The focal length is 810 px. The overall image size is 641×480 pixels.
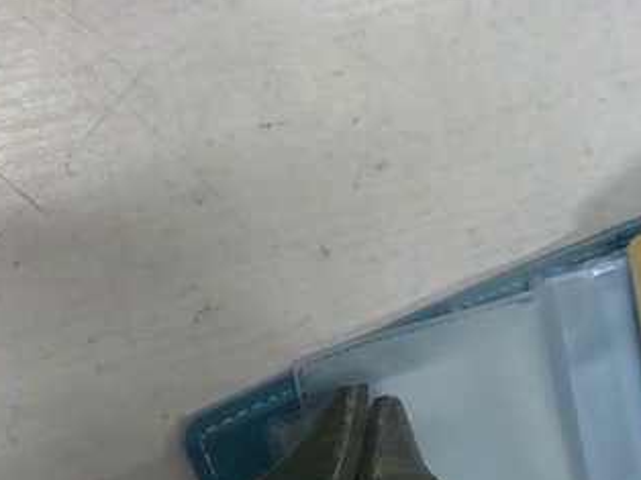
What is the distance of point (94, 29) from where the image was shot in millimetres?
138

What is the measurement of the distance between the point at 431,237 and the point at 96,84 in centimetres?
6.8

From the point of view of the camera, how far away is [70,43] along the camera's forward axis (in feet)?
0.447

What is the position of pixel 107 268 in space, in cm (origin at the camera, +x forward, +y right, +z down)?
(13.8, -3.5, 0.5)

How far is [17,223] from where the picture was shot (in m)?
0.133

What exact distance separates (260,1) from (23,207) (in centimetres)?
5.4

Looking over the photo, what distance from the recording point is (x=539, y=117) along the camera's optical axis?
0.170m

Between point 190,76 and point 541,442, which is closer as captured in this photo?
point 190,76

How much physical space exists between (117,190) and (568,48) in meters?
0.099

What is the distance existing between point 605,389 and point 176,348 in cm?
9.2

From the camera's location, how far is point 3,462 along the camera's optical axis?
13.2cm

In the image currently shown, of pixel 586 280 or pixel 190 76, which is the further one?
pixel 586 280

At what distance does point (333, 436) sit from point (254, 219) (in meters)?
0.047

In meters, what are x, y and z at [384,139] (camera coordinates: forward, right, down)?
(0.157, 0.013, -0.019)

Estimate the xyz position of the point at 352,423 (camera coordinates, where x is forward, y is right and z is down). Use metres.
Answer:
(0.122, 0.005, 0.028)

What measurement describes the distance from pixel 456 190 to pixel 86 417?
82mm

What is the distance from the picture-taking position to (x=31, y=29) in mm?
134

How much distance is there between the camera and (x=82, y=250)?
13.7cm

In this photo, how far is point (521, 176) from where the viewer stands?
168 millimetres

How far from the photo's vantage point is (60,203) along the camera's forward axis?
13.5 centimetres

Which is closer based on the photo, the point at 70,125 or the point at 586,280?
the point at 70,125
